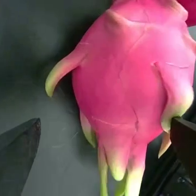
lateral and vertical gripper move to the dragonfruit at pixel (x=133, y=82) = Right 1 cm, up 3 cm
the dragonfruit at pixel (x=133, y=82) depth from viewpoint = 10 cm
